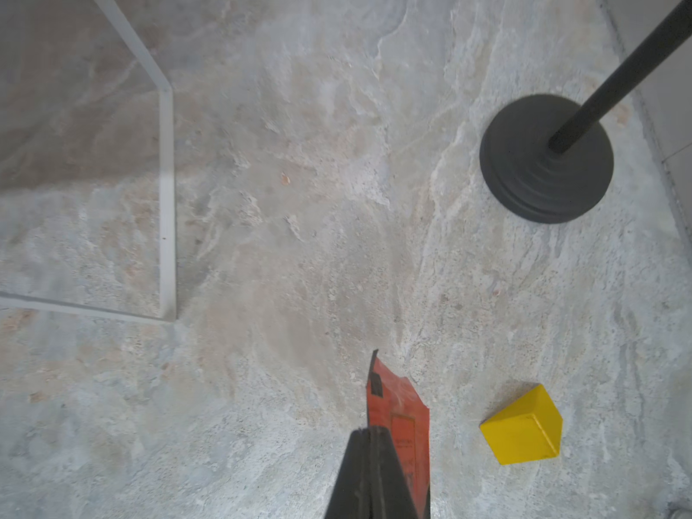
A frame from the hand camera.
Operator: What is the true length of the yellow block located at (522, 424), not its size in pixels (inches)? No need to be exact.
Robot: ~2 in.
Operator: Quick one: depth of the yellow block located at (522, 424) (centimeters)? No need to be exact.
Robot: ~20 cm.
